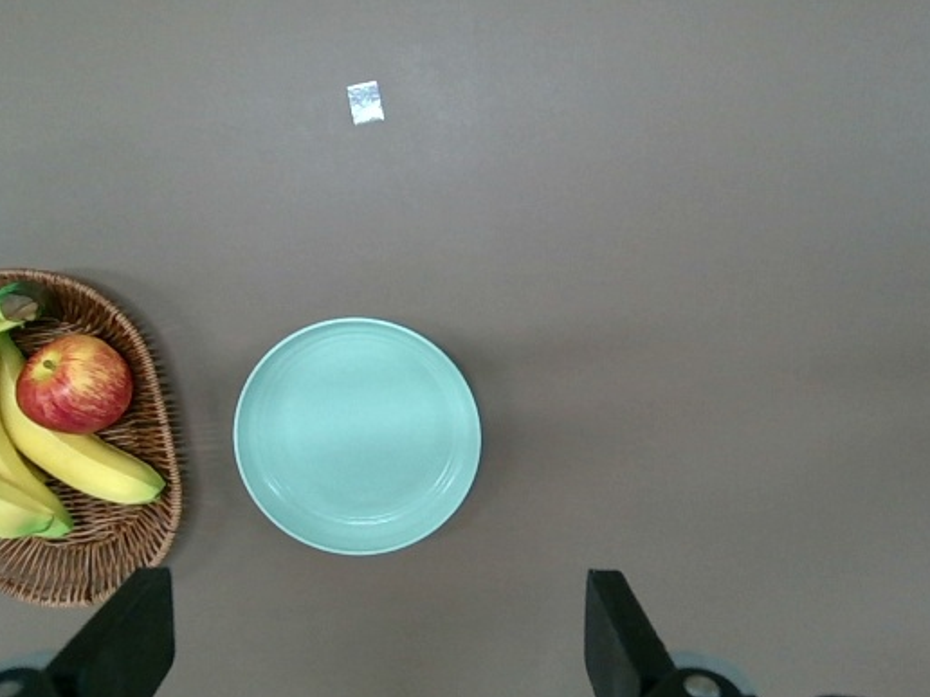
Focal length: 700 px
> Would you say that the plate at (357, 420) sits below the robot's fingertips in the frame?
no
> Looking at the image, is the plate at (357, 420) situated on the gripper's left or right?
left
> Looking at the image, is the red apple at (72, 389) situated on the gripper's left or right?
left
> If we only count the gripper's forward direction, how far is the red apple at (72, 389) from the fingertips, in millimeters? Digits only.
334
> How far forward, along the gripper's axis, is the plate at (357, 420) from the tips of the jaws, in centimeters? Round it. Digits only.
41
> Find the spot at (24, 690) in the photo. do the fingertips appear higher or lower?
higher
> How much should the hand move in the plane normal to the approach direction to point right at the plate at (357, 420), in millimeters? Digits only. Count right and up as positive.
[-47, -56]
